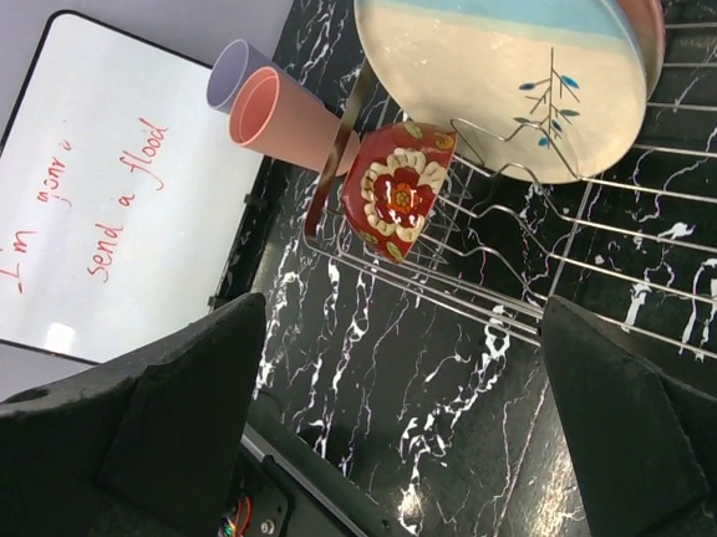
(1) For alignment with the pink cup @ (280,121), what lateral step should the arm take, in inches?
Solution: Left 4.6in
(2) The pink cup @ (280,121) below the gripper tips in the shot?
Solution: Nope
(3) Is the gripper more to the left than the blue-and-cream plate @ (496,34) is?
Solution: Yep
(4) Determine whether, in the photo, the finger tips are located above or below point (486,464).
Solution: Above
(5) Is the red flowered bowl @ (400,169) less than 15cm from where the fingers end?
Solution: Nope
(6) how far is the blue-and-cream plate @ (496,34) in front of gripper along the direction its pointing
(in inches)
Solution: 8.0in
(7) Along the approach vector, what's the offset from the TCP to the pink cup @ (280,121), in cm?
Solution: 31.8cm
